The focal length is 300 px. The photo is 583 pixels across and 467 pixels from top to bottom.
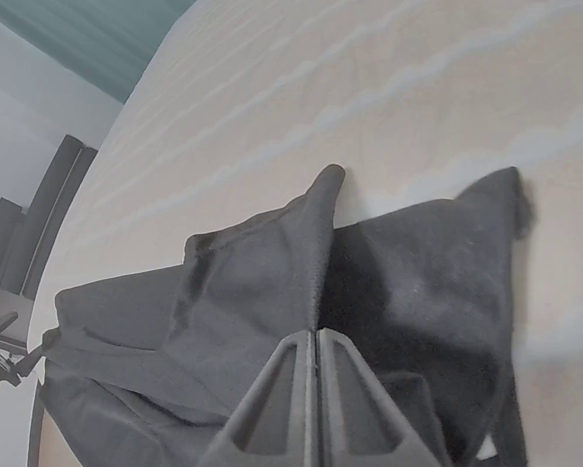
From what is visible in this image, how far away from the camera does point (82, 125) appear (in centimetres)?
205.4

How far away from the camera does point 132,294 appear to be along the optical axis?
276 millimetres

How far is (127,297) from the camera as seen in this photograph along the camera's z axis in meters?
0.281

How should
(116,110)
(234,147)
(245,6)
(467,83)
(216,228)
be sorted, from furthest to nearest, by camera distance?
1. (116,110)
2. (245,6)
3. (234,147)
4. (216,228)
5. (467,83)

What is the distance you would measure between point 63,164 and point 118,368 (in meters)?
2.300

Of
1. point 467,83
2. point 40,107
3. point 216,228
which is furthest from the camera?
point 40,107

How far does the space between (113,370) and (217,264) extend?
0.156m

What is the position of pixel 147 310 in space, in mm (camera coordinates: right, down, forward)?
(-122, 67, 249)

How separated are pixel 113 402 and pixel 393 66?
342 millimetres

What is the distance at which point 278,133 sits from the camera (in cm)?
22.6

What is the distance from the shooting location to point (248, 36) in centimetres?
37.9

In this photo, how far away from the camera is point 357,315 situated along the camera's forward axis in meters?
0.125

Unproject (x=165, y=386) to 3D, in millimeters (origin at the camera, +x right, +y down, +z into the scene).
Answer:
(-86, 106, 195)

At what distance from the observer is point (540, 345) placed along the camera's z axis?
0.279 ft

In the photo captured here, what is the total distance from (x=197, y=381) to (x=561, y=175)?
0.212m

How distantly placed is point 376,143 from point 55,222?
236.4 cm

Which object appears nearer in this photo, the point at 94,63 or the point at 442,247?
the point at 442,247

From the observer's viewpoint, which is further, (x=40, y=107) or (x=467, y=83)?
(x=40, y=107)

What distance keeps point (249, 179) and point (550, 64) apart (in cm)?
20.6

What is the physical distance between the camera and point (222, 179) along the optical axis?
25.7cm

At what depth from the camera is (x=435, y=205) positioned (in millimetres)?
114

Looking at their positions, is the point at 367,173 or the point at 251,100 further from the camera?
the point at 251,100

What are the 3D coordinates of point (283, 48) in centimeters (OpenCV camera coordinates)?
(-1.1, -19.3, 28.4)
